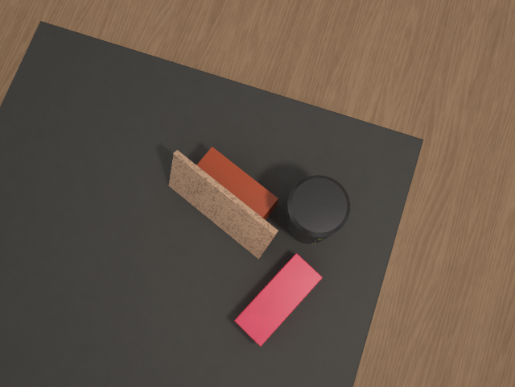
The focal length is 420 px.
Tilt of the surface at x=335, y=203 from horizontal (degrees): 0
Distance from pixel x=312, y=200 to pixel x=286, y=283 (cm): 12.6
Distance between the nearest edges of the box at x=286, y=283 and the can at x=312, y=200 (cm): 1.7
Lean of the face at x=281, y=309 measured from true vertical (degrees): 90
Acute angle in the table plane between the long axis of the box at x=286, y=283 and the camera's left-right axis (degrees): 47
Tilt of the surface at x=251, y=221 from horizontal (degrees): 62
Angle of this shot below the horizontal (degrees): 79
